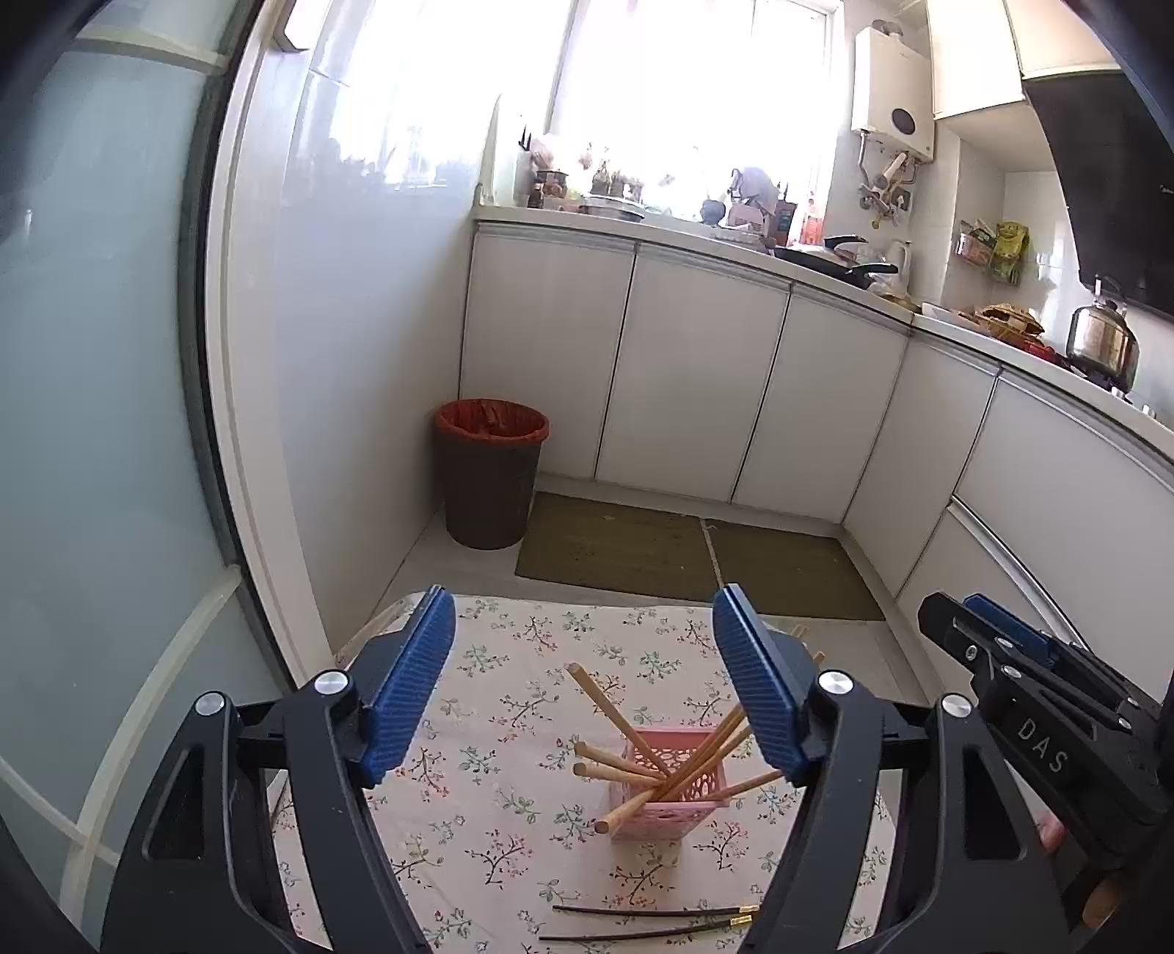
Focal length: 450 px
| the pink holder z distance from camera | 303 mm |
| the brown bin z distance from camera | 960 mm |
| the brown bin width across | 238 mm |
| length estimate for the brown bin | 372 mm |
